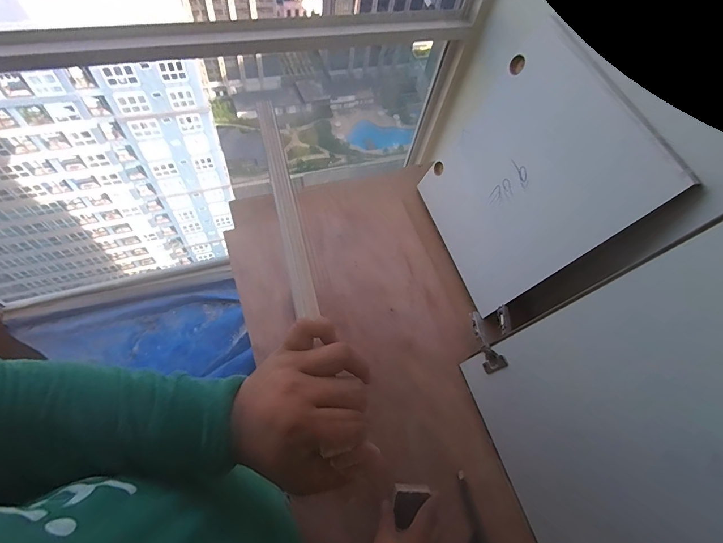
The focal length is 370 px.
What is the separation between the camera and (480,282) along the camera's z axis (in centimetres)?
85.6

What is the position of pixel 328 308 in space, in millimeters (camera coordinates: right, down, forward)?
(-75, 85, 865)

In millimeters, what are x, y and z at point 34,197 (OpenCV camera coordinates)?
(-797, -180, 917)

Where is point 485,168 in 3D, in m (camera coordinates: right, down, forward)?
(0.276, -0.229, 0.828)

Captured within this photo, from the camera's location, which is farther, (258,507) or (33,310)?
(33,310)

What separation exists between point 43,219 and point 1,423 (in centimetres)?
105.1

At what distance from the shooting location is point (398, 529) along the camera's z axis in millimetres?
555

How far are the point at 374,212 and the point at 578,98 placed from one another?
0.476 meters

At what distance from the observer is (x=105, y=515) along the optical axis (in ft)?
0.696

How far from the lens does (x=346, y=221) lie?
932mm

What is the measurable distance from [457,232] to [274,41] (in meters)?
0.595

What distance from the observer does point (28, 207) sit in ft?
3.137

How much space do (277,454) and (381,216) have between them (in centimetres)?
74.2

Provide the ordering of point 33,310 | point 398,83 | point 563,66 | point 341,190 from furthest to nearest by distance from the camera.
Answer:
point 33,310 → point 398,83 → point 341,190 → point 563,66

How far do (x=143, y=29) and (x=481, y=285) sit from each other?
34.21 inches

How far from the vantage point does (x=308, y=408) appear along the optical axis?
255mm

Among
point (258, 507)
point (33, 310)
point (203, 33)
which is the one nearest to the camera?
point (258, 507)

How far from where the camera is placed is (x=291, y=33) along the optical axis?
0.809m

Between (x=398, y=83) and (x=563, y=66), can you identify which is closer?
(x=563, y=66)

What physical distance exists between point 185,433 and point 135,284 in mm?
1378

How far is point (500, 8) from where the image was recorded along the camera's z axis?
0.866m

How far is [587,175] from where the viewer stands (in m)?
0.647
